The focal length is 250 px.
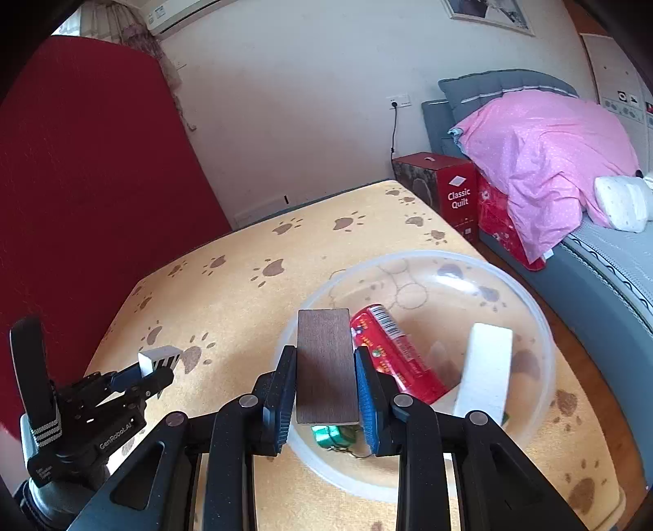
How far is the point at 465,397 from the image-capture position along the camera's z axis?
0.393 feet

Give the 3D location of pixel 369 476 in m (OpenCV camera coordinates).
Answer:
(0.028, 0.128, 0.135)

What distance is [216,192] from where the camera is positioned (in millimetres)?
1543

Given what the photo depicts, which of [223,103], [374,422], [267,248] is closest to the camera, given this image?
[374,422]

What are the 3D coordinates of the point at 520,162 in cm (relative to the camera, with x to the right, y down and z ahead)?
(82.0, -53.5, 73.4)

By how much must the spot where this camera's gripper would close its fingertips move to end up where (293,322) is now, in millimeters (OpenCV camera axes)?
(-33, -5, 102)

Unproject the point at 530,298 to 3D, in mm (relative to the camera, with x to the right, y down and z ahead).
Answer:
(167, 8, 159)

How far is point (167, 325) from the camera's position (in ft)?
1.18

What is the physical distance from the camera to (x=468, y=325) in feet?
0.66

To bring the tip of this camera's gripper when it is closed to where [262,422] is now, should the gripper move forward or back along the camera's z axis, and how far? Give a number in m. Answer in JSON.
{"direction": "back", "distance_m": 0.058}

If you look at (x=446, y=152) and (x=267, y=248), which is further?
(x=446, y=152)

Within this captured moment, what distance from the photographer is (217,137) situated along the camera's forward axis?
132.4 centimetres

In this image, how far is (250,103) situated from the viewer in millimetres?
1230

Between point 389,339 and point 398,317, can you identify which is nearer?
point 389,339

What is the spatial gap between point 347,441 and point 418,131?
1829mm

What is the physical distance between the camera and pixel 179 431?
5.6 cm

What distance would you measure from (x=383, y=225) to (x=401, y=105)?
4.944ft

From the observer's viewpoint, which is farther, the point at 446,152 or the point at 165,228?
the point at 446,152

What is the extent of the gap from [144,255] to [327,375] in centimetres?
89.8

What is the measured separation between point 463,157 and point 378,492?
162.4 centimetres

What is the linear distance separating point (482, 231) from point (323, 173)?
1.07 m

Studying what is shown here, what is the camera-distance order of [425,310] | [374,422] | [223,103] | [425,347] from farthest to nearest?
[223,103] > [425,310] > [425,347] > [374,422]

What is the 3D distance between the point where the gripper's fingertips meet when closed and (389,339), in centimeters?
6.0

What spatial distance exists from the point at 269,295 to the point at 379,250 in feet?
0.52

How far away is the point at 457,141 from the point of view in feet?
3.87

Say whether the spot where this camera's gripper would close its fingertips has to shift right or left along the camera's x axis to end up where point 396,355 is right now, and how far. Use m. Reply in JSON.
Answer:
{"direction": "right", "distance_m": 0.045}

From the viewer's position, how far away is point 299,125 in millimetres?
1357
